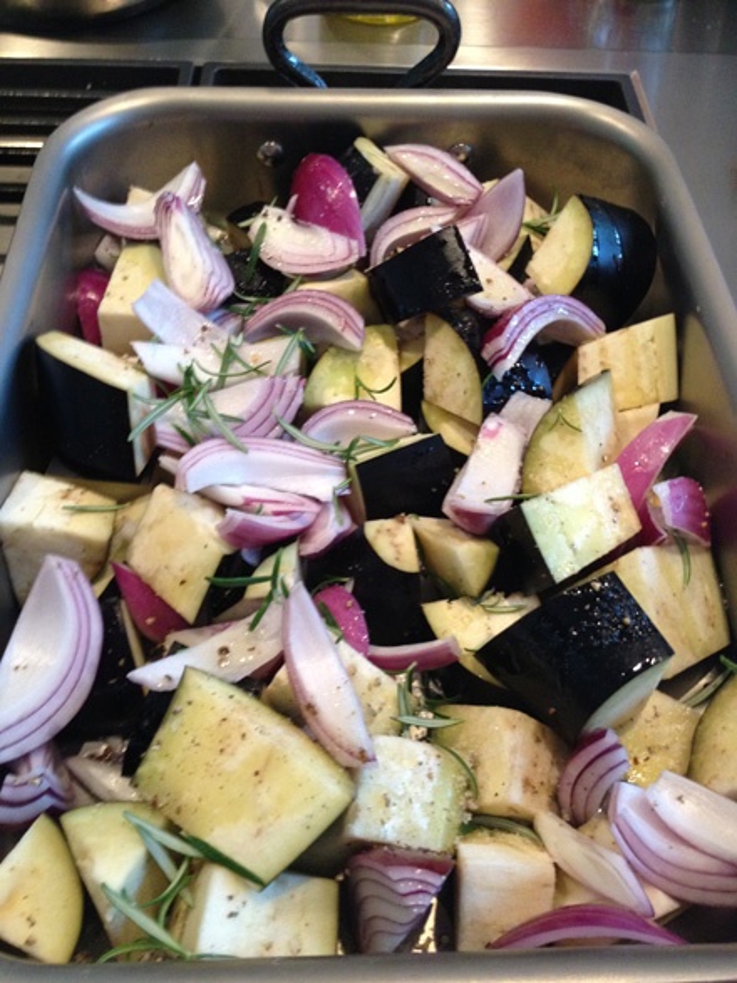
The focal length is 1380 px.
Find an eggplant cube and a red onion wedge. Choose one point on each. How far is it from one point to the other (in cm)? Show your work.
Eggplant cube: pixel (240, 776), depth ~ 35.9 cm
Red onion wedge: pixel (585, 928), depth ~ 34.6 cm
Offset across the image ~ 9.4 cm
Depth offset = 35.9 - 34.6 = 1.3 cm
Distance = sqrt(offset across the image**2 + depth offset**2) = sqrt(9.4**2 + 1.3**2) = 9.5 cm
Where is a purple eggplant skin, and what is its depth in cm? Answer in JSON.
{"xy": [575, 652], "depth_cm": 38.5}
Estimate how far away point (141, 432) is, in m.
0.441
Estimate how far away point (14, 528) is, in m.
0.425
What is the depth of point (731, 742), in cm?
38.7
